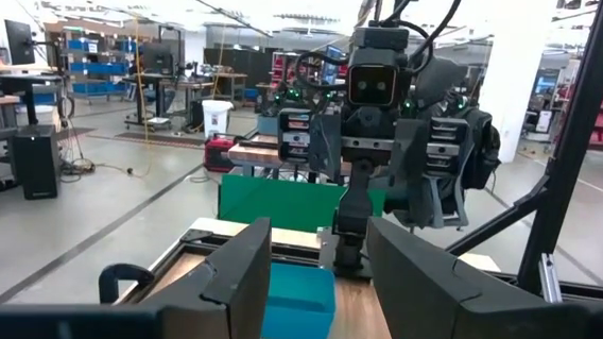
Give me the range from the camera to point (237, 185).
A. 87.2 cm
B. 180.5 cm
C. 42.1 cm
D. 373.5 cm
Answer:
B. 180.5 cm
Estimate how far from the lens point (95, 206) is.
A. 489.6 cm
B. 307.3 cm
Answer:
B. 307.3 cm
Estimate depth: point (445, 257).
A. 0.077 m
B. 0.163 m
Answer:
A. 0.077 m
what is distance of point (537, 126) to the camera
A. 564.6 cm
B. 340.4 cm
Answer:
A. 564.6 cm
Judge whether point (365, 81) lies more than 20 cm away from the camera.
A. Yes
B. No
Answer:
A. Yes
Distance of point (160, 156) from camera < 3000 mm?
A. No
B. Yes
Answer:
A. No
